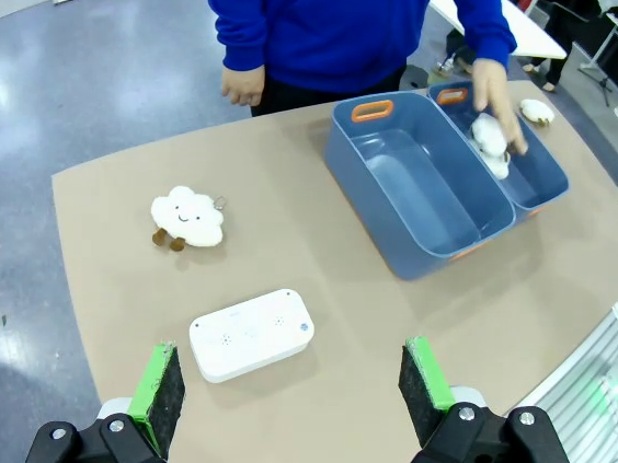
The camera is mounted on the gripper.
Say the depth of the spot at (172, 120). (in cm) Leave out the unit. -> 174.0
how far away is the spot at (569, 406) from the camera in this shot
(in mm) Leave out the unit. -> 655
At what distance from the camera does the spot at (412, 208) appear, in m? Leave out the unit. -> 0.613
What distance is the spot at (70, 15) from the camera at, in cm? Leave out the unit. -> 203.7
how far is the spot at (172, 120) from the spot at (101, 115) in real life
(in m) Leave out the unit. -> 0.361
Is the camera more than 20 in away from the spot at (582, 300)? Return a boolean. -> true
